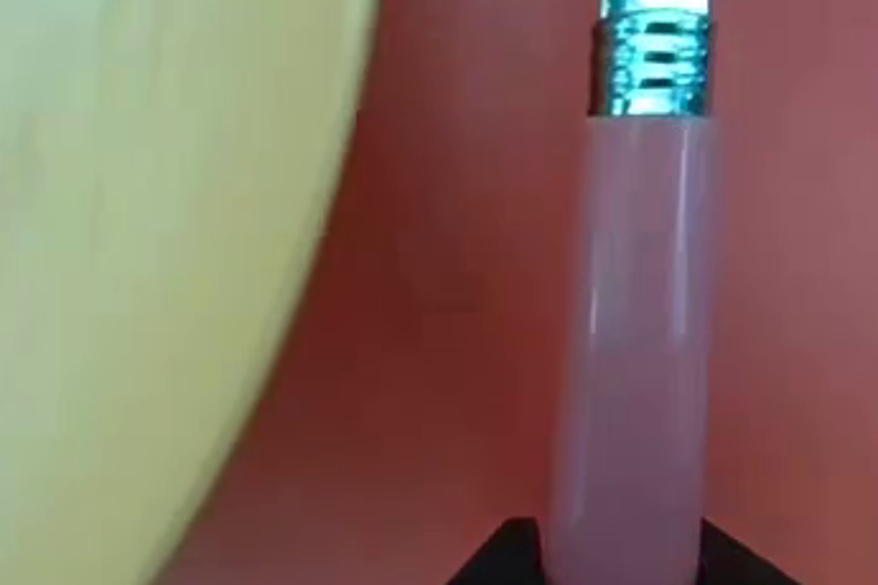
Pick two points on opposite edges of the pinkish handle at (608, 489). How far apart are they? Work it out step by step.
Physical size ≈ 1.5 cm
Endpoints: (557, 486), (702, 495)
Size in pixels = √((702 - 557)² + (495 - 486)²) = 145 px
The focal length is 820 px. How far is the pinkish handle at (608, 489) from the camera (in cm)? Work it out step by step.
Depth = focal length × physical size / size in pixels = 820 × 1.5 / 145 = 8.5 cm
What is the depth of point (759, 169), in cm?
10.7
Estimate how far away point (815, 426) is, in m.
0.116
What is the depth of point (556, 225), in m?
0.109
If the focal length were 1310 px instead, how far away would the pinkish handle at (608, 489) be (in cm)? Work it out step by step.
Depth = focal length × physical size / size in pixels = 1310 × 1.5 / 145 = 13.6 cm
